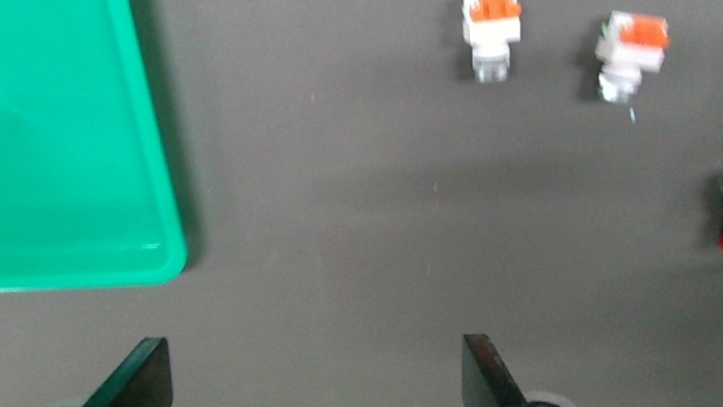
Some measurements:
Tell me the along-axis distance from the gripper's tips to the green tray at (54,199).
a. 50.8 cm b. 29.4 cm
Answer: b
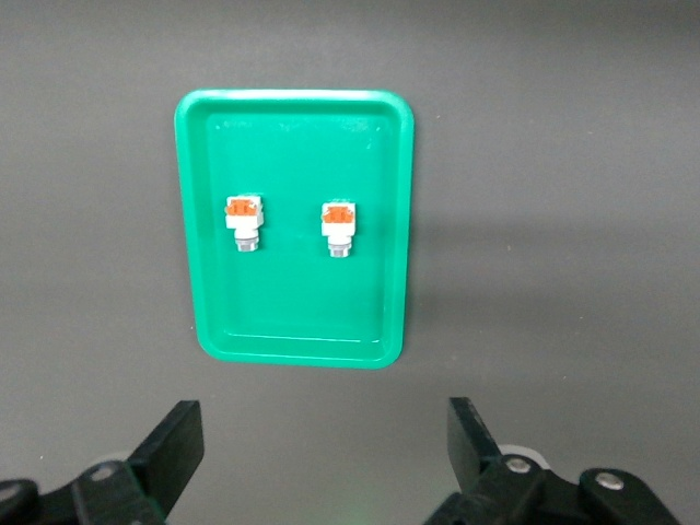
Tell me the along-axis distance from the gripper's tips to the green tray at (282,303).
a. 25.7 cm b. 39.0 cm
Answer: b
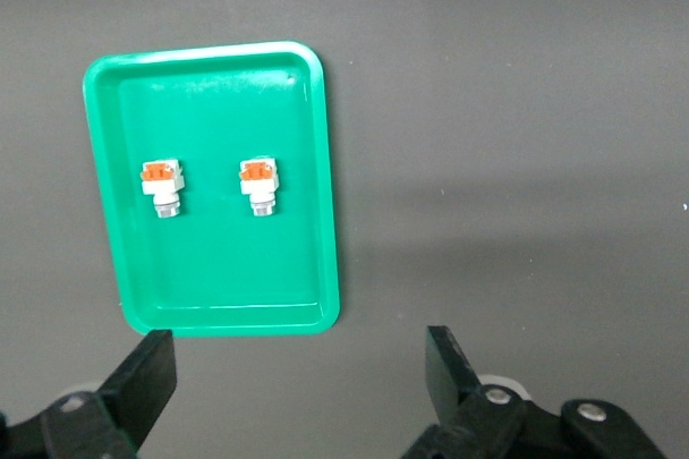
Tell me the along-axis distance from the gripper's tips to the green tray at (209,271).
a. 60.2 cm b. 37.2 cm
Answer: b
